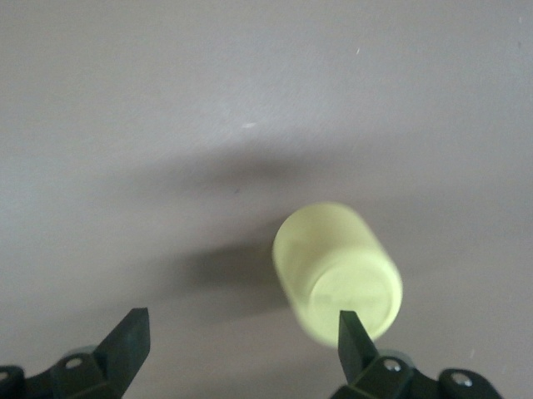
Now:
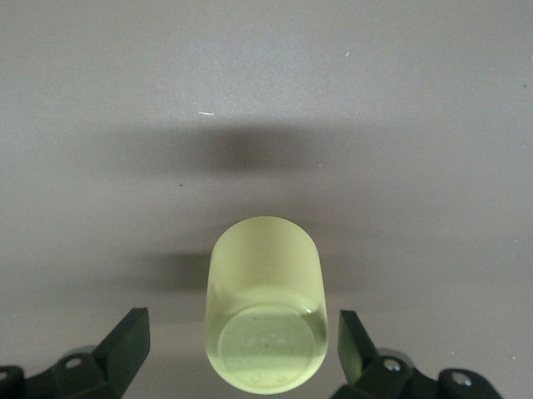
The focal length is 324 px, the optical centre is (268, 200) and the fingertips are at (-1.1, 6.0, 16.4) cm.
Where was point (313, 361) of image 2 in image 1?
[391, 310]
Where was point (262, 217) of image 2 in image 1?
[312, 205]
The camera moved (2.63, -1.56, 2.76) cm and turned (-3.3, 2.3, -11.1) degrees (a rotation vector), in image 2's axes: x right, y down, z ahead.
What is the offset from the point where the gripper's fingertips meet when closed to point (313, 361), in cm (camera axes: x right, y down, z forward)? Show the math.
Same point in image 1: (391, 310)
Lens distortion: small
With the camera's turn undone = (391, 310) rotated by (3.3, -2.3, 11.1) degrees = (353, 308)
Parallax in y = 308 - 361 = -53 px
Pixels from centre = 308 - 200 = 108 px
Depth = (focal length * move down - pixels from centre * move ahead) / parallax = (324 * (-1.56) - 108 * 2.76) / (-53) = (-505.44 - 298.08) / (-53) = -803.52 / (-53) = 15.2 cm
Right of the camera = (x - centre x) * depth / focal length = (313 - 268) * 15.2 / 324 = 2.1 cm
Down from the camera = (y - centre y) * depth / focal length = (361 - 200) * 15.2 / 324 = 7.6 cm
Offset = (right, down, depth) - fingertips = (2.1, 7.6, 15.2) - (-1.1, 6.0, 16.4) = (3.2, 1.6, -1.2) cm
Is that point where the fingertips would close? maybe
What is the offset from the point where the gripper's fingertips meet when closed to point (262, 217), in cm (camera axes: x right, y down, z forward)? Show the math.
Same point in image 1: (312, 205)
Lens distortion: small
With the camera's turn undone = (312, 205) rotated by (3.3, -2.3, 11.1) degrees = (299, 194)
Parallax in x = 299 - 262 = 37 px
Pixels from centre = 299 - 268 = 31 px
Depth = (focal length * move right - pixels from centre * move ahead) / parallax = (324 * 2.63 - 31 * 2.76) / 37 = (852.12 - 85.56) / 37 = 766.56 / 37 = 20.7 cm
Right of the camera = (x - centre x) * depth / focal length = (262 - 268) * 20.7 / 324 = -0.4 cm
Down from the camera = (y - centre y) * depth / focal length = (217 - 200) * 20.7 / 324 = 1.1 cm
Offset = (right, down, depth) - fingertips = (-0.4, 1.1, 20.7) - (-1.1, 6.0, 16.4) = (0.7, -4.9, 4.3) cm
Is that point where the fingertips would close? no
